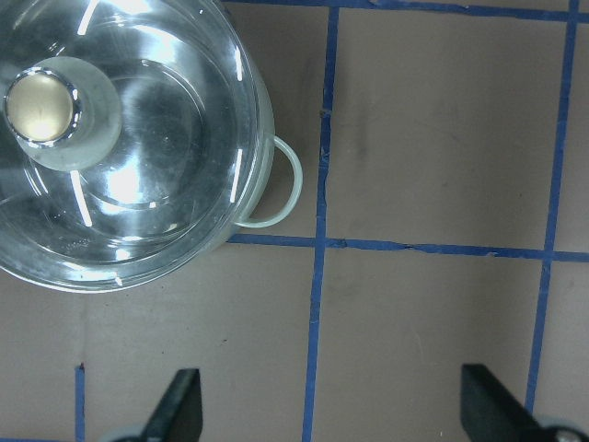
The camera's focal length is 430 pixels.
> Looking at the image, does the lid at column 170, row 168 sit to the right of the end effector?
No.
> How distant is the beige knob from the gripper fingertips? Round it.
0.21 metres.
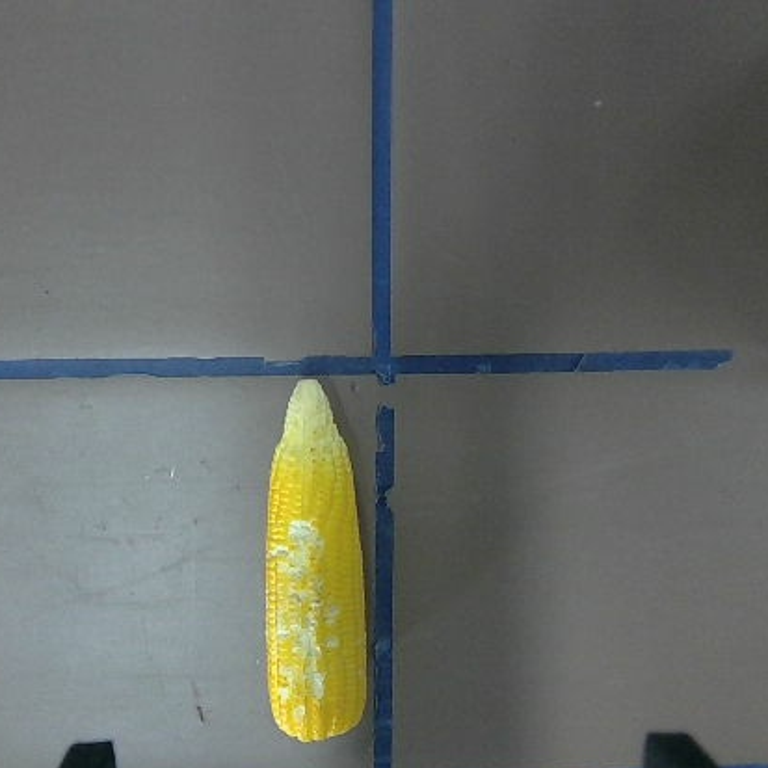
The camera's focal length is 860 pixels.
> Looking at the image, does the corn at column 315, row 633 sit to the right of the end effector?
No.
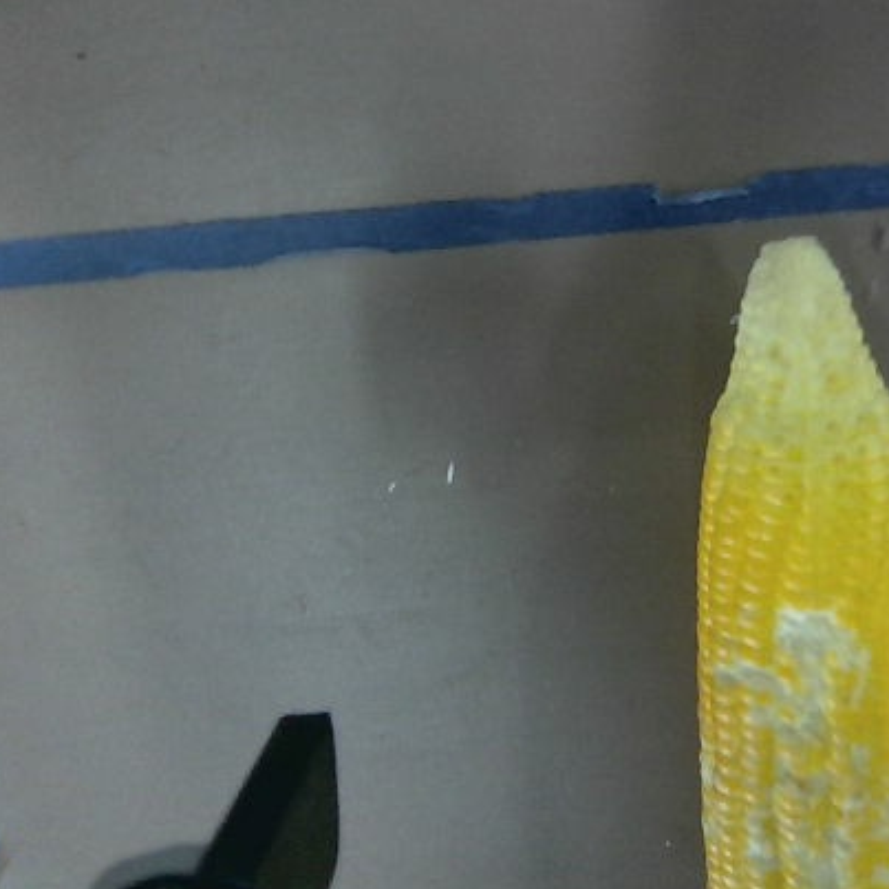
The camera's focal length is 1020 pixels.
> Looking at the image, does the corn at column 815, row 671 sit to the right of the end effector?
Yes.
